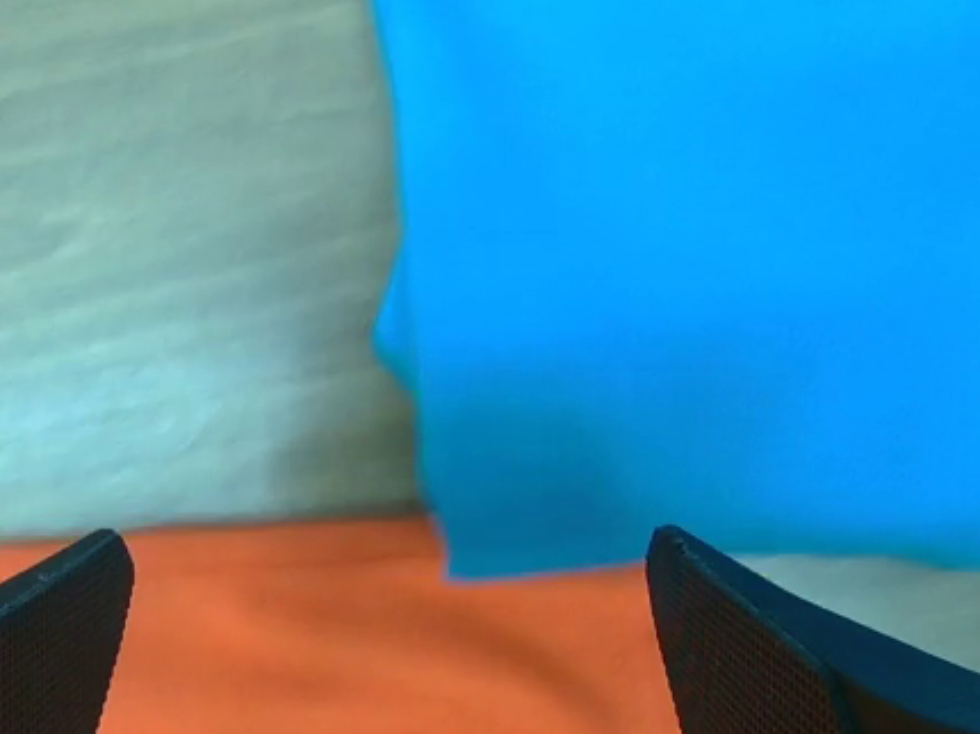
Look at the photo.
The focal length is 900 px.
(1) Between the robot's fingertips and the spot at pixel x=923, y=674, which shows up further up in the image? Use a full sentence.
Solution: In the image, the robot's fingertips appear further up.
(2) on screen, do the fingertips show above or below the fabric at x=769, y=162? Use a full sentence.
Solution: In the frame, the fingertips are below the fabric at x=769, y=162.
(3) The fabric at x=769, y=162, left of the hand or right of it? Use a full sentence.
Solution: The fabric at x=769, y=162 is positioned to the gripper's right.
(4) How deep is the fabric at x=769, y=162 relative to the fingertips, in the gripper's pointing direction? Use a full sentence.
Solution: Measured along the approach axis, the fingertips are short of the fabric at x=769, y=162 by 6.3 centimeters.
